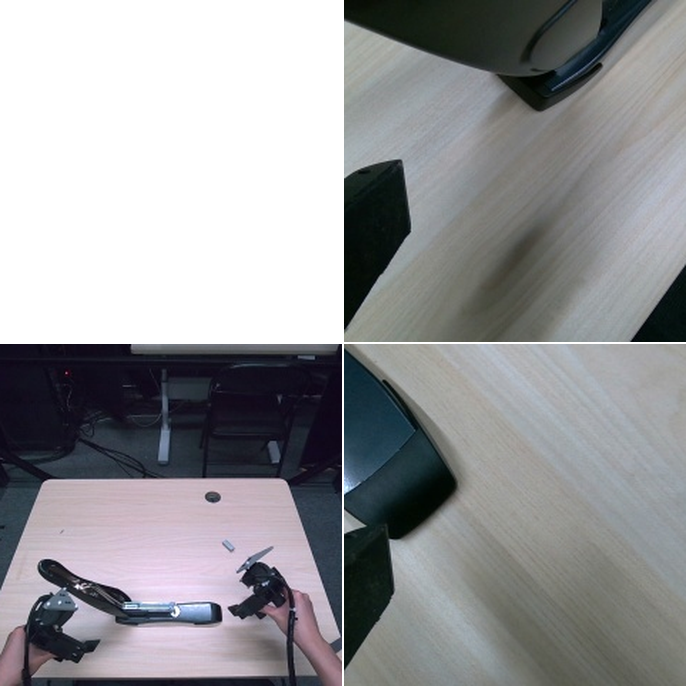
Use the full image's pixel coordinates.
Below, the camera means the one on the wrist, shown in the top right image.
What's the range from the camera to point x=596, y=167?
a) 172 millimetres
b) 277 millimetres
=> a
How far into the scene is point x=638, y=227, counting from the camera?
a) 90 millimetres
b) 49 millimetres
c) 164 millimetres
d) 300 millimetres
=> c
Which sits further from the lens, the stapler located at x=521, y=36 or point x=574, y=72?
a) the stapler located at x=521, y=36
b) point x=574, y=72
=> b
What's the z-distance of point x=461, y=18 from the camera?
a) 319 millimetres
b) 151 millimetres
c) 675 millimetres
d) 71 millimetres
=> d
